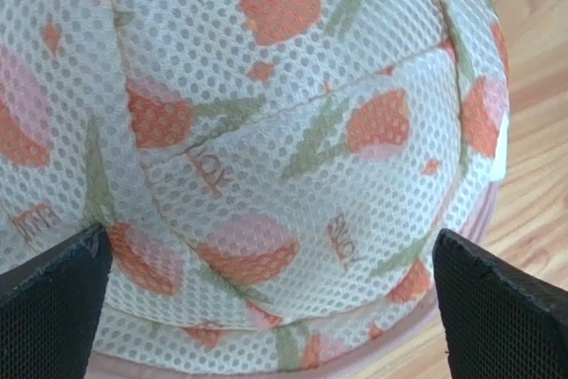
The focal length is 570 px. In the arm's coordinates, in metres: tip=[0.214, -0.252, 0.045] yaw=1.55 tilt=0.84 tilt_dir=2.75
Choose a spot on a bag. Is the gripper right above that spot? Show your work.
Bag: at (180, 51)
Where the gripper would land: (265, 243)
Gap right in the image: about -0.024 m
Gap up in the image: about 0.049 m
Image right, in the arm's axes = (cos(yaw), sin(yaw)) = (cos(1.55), sin(1.55)) = (0.021, 1.000)
Image up, in the arm's axes = (-sin(yaw), cos(yaw)) = (-1.000, 0.021)
Move = gap right * image right + gap up * image up = -0.024 * (0.021, 1.000) + 0.049 * (-1.000, 0.021) = (-0.050, -0.023) m
Goal = tip + move = (0.214, -0.252) + (-0.050, -0.023) = (0.164, -0.275) m
Length of the move = sqrt((-0.050)^2 + (-0.023)^2) = 0.055 m
Lined up (within 0.02 m)? 0.055 >= 0.02, so no
